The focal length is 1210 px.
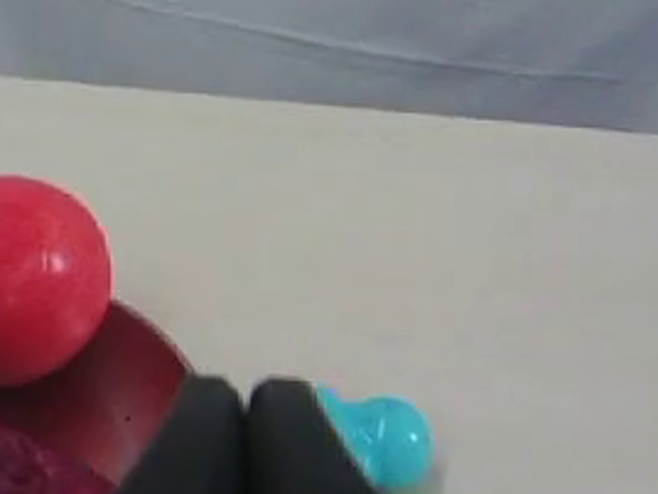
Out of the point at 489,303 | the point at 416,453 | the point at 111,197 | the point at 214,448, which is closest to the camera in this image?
the point at 214,448

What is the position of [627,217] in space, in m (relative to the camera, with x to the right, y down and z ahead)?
(0.142, -0.015, 0.597)

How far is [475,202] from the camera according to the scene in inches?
24.03

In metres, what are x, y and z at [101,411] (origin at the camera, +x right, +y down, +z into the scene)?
(-0.086, 0.062, 0.456)

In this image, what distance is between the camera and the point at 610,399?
47.5 centimetres

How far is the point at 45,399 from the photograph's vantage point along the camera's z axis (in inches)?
18.04

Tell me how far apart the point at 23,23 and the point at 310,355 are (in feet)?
2.244

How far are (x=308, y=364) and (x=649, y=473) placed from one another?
13.1 centimetres

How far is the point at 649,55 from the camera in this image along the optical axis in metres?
1.001

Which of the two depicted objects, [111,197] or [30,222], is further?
[111,197]

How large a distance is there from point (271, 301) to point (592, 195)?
0.185 m

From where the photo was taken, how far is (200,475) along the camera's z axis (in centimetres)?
9.5

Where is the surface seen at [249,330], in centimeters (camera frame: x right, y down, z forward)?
(-3.4, 3.5, 50.9)

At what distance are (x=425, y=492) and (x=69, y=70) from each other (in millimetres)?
767

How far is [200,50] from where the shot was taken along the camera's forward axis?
3.560 feet

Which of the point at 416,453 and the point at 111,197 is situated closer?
the point at 416,453

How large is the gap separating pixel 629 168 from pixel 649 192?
0.028m

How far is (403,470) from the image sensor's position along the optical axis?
1.362ft

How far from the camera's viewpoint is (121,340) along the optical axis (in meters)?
0.477

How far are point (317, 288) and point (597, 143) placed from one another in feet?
0.695

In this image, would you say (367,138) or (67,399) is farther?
(367,138)

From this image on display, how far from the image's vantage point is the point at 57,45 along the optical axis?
108.5 centimetres

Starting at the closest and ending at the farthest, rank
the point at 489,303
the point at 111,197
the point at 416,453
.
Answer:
the point at 416,453 < the point at 489,303 < the point at 111,197
